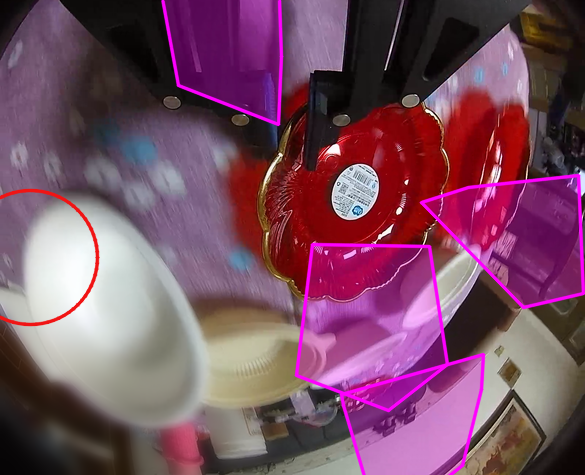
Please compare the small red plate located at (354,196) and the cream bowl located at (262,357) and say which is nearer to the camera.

Pretty sure it's the small red plate.

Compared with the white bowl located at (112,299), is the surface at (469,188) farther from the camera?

yes

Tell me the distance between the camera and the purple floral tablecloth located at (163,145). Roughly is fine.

The purple floral tablecloth located at (163,145) sits about 0.11 m away.

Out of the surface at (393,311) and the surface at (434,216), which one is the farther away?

The surface at (393,311), it's more distant.

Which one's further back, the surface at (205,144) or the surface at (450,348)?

The surface at (450,348), by depth.

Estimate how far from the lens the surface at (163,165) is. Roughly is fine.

Looks like 0.11 m.

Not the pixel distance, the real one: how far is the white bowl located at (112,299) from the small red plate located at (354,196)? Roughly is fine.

approx 0.20 m

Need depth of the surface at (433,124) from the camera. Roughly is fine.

Somewhere near 0.13 m.

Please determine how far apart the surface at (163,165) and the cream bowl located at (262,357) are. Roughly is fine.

0.22 m

